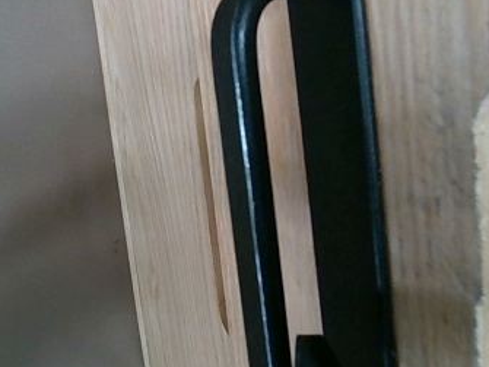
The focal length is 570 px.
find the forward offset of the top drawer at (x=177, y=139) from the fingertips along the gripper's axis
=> ~13.2 centimeters.
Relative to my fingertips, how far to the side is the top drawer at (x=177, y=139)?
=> Right by 1.9 centimeters.
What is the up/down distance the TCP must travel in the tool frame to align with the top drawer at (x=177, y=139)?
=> Up by 2.7 centimeters.
